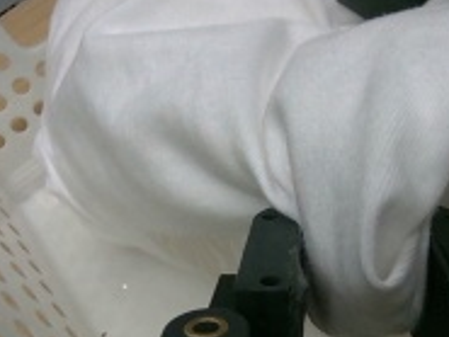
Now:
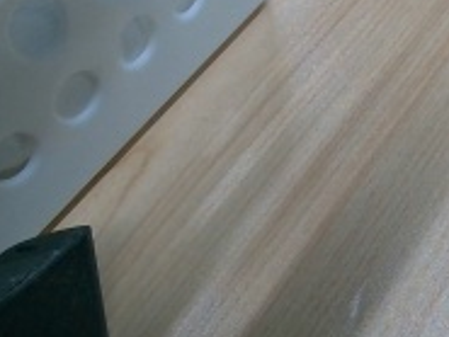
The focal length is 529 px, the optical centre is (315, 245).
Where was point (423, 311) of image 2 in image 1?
out of view
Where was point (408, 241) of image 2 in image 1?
out of view
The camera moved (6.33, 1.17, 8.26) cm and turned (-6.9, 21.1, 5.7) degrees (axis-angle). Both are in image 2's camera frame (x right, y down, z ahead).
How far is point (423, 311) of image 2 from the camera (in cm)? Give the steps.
In image 1: out of view, so can't triangulate
Depth by eye ≈ 10.0 cm
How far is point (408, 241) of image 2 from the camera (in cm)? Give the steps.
In image 1: out of view, so can't triangulate
Depth by eye ≈ 10.6 cm
